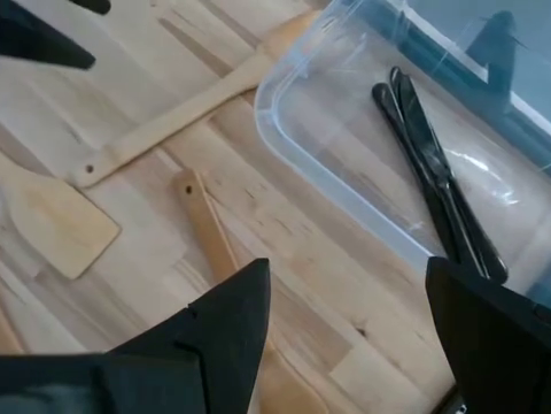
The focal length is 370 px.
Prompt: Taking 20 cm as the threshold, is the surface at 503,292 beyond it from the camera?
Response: No

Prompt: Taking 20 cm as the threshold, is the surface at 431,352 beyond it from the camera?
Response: Yes

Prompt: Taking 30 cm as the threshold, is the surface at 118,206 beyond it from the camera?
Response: Yes

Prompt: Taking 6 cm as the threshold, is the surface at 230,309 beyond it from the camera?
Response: Yes

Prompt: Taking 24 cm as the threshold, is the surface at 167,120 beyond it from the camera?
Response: Yes

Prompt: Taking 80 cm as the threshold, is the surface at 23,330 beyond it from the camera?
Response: No

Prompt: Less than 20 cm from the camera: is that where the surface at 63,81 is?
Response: No

